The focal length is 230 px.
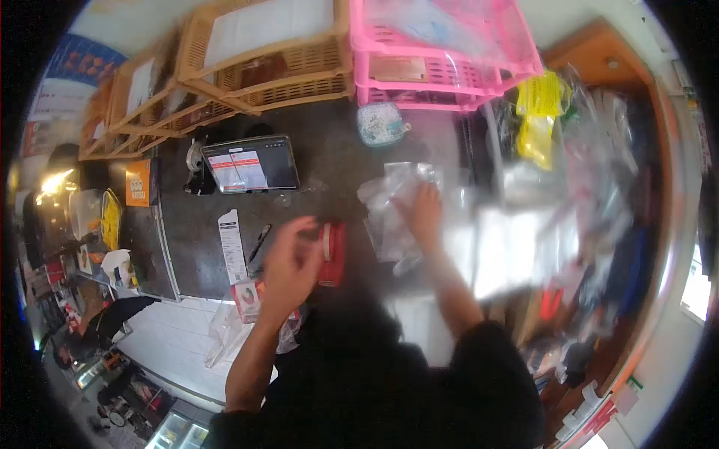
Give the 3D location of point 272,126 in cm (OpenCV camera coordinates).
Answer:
(-25.7, -26.7, 56.1)

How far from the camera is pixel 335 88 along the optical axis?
0.526 meters

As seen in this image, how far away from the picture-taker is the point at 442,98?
0.534 meters

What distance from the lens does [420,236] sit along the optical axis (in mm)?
583

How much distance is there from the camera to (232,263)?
62.4 centimetres

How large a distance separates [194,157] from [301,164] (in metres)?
0.307

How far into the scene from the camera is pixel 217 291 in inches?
25.22

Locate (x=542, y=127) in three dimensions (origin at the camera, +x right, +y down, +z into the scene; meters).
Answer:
(0.481, -0.261, 0.451)

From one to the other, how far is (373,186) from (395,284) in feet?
0.860

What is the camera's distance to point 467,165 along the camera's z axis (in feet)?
1.849

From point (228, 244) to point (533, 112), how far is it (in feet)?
3.090

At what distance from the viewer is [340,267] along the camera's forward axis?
60.3 cm

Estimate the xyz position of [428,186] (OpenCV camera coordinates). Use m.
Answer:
(0.156, -0.092, 0.561)

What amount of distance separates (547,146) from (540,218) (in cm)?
21.3

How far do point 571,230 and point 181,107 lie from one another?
4.122 feet

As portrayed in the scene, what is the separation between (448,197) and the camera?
58.4 centimetres

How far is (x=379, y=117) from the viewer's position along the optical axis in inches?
18.64

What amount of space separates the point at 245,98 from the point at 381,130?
36.5 cm
